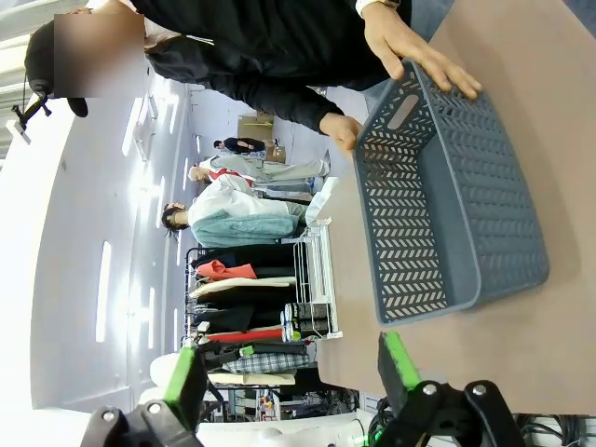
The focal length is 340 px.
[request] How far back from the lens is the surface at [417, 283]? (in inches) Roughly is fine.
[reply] Roughly 19 in
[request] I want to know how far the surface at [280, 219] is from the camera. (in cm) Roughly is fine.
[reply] Roughly 204 cm
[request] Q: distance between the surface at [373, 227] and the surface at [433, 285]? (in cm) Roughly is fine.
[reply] Roughly 13 cm
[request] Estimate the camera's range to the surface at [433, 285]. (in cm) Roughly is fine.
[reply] Roughly 50 cm
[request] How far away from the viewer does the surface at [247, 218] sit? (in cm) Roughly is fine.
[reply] Roughly 198 cm
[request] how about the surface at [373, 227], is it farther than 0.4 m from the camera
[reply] Yes
